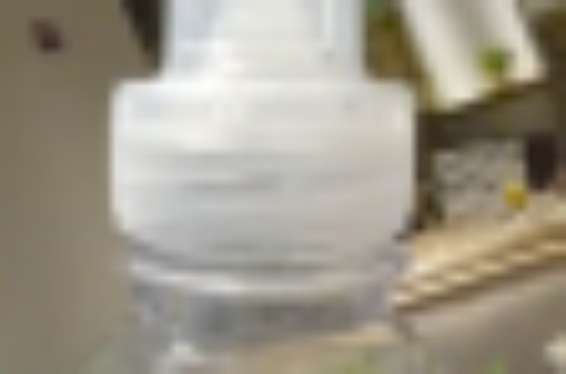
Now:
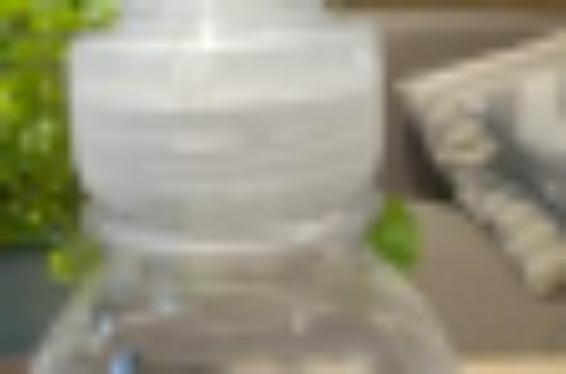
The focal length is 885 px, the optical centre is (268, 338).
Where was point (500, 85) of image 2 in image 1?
out of view
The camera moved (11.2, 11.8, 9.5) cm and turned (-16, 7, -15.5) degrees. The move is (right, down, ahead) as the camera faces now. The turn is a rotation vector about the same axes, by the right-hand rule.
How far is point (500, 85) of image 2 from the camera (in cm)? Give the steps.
In image 1: out of view, so can't triangulate
Depth by eye ≈ 117.4 cm
